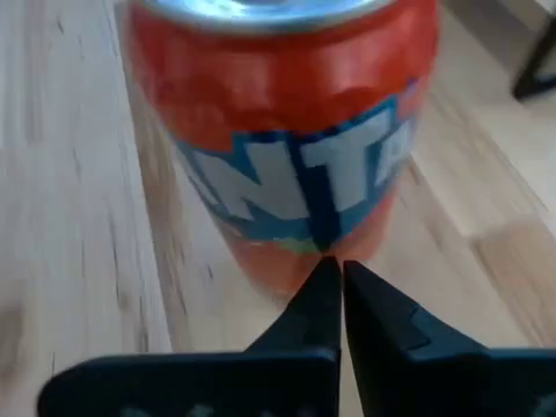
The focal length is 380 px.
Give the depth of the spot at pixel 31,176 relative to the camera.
Around 205 mm

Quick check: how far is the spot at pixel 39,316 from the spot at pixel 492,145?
Around 224 mm

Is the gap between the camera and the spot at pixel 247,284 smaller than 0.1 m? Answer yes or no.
No

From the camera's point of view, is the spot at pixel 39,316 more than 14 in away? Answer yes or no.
No

